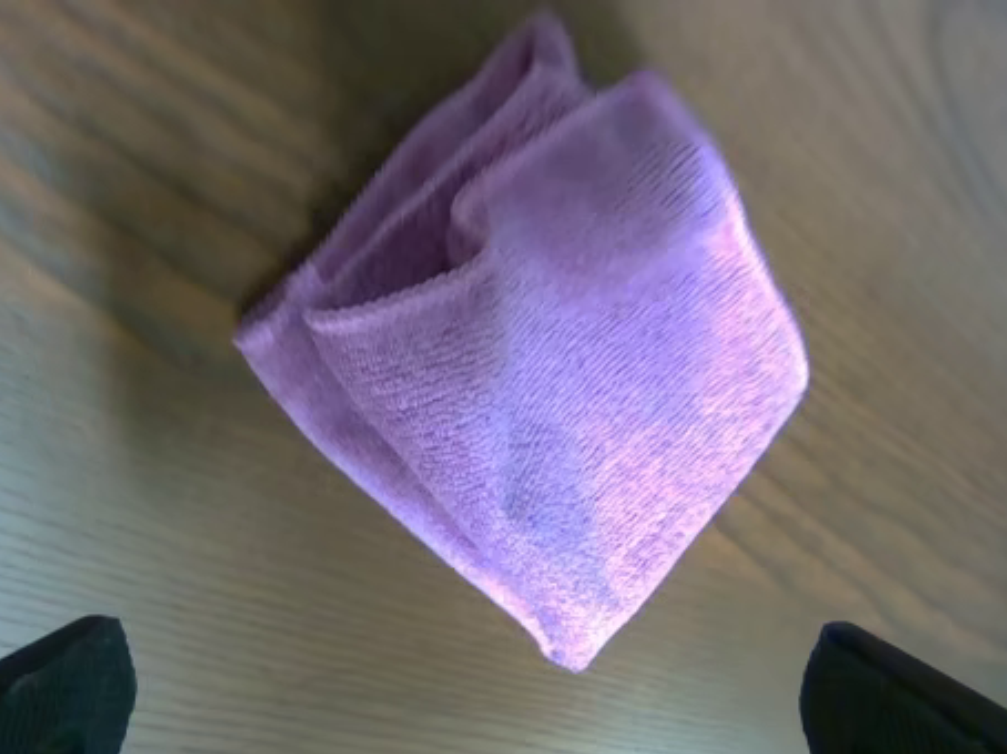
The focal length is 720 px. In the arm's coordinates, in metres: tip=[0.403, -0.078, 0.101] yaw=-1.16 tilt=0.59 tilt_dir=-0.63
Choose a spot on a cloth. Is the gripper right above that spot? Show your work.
Cloth: pixel (526, 351)
Spot straight below the gripper: (243, 465)
Offset right in the picture ≈ 0.062 m
Offset up in the picture ≈ 0.032 m
Picture right, in the arm's axes = (cos(yaw), sin(yaw)) = (cos(-1.16), sin(-1.16)) = (0.399, -0.917)
Picture up, in the arm's axes = (-sin(yaw), cos(yaw)) = (0.917, 0.399)
Move = offset right × picture right + offset up × picture up = 0.062 × (0.399, -0.917) + 0.032 × (0.917, 0.399) = (0.054, -0.044) m
Goal = tip + move = (0.403, -0.078) + (0.054, -0.044) = (0.457, -0.122) m
Length of the move = √(0.054² + (-0.044)²) = 0.070 m
Lined up (within 0.02 m)? 0.070 ≥ 0.02, so no
